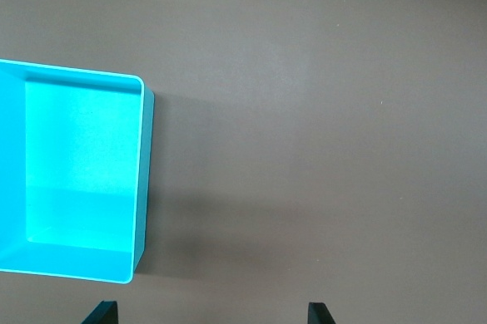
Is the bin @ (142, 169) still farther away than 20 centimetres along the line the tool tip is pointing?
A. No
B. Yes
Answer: B
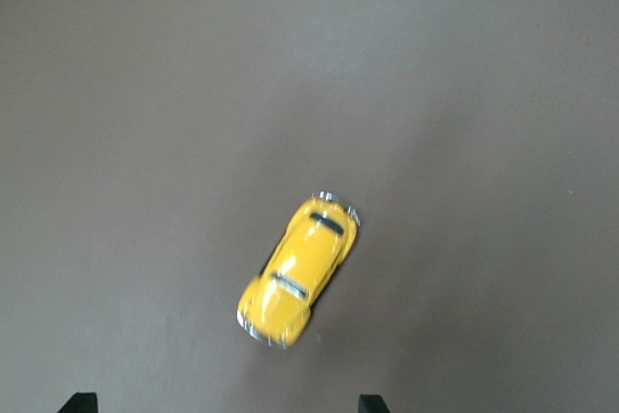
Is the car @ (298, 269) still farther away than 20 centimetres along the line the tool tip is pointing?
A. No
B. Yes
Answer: A
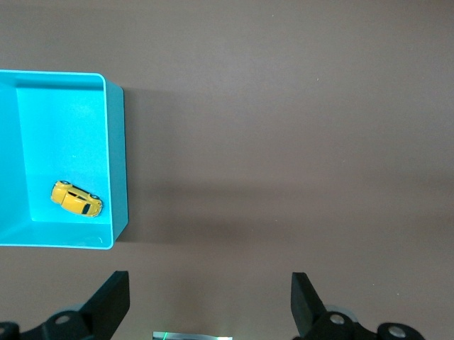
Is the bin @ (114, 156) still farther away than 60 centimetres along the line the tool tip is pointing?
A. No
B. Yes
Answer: A
